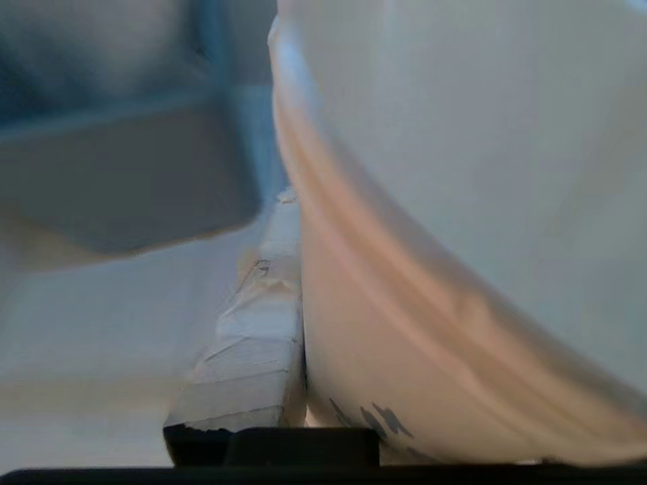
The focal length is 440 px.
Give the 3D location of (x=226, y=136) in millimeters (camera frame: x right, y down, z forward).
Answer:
(-33, -36, 154)

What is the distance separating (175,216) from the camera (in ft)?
0.608

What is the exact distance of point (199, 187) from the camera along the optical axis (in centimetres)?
17.3

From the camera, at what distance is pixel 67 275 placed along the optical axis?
19.3 centimetres

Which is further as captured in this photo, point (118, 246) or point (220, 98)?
point (118, 246)

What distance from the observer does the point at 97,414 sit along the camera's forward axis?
6.39 inches

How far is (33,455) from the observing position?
0.159 meters

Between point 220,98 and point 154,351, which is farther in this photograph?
point 154,351

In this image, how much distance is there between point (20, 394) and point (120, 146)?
0.325 feet

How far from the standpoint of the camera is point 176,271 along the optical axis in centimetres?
18.6

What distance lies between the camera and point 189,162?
0.529ft

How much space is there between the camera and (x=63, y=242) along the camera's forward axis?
20.2cm

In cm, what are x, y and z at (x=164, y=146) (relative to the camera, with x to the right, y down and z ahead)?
(-5.3, -3.2, 15.3)

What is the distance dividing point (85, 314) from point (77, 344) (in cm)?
1.2

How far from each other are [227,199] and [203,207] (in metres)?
0.011

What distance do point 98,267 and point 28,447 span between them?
69mm

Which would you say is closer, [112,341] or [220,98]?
[220,98]

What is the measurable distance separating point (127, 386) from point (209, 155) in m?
0.089

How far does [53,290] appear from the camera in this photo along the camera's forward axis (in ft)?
0.628

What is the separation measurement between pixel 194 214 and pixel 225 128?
48 millimetres

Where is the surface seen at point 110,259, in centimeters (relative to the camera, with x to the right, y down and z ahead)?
(-8.9, 0.7, 19.4)
